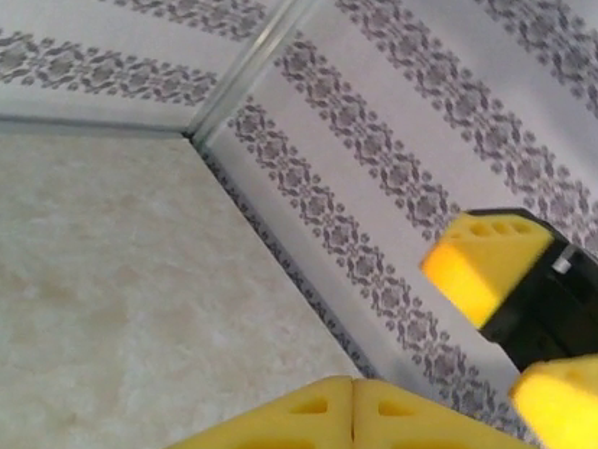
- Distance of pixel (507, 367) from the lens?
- Around 73.2 centimeters.
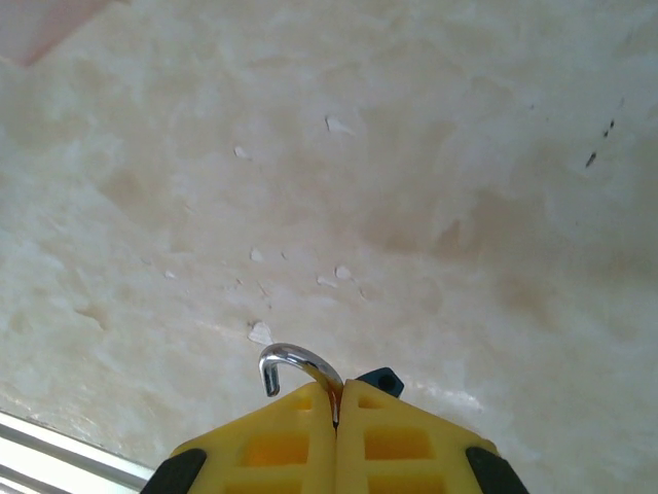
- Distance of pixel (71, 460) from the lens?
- Around 26.2 centimeters.
